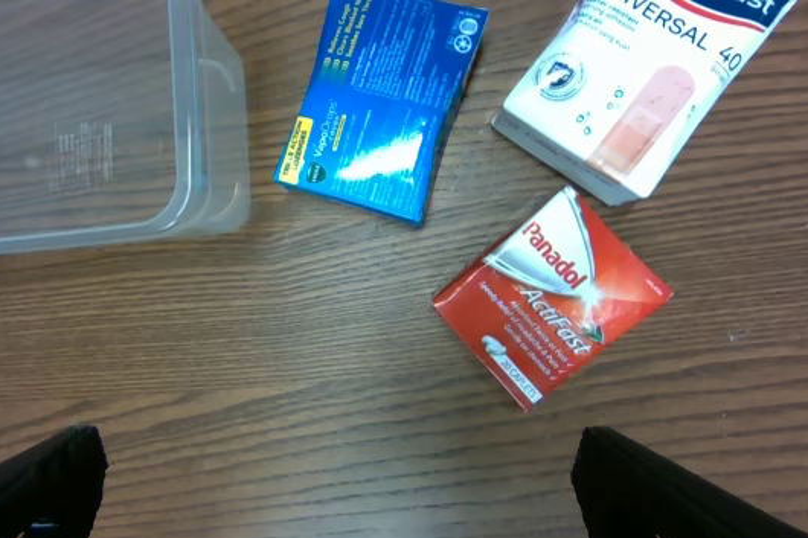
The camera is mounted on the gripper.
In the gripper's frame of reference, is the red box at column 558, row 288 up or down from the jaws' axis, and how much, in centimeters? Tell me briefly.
Shift 3.4 cm down.
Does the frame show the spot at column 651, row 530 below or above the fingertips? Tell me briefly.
In the frame, the spot at column 651, row 530 is below the fingertips.
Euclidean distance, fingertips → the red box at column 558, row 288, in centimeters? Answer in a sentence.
Distance from the claw tips to the red box at column 558, row 288 is estimated at 17.9 cm.
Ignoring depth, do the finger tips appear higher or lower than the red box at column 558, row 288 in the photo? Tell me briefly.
The finger tips are lower in the photo.
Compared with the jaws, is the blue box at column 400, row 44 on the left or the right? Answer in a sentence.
The side of the gripper that the blue box at column 400, row 44 is on is the right.
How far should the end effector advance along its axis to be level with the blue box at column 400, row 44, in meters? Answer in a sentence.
In the pointing direction, the distance still to close between the jaws and the blue box at column 400, row 44 is 0.202 m.
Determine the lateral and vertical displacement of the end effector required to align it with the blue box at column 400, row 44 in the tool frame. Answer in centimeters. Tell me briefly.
Shift 3.3 cm right and 7.2 cm up.
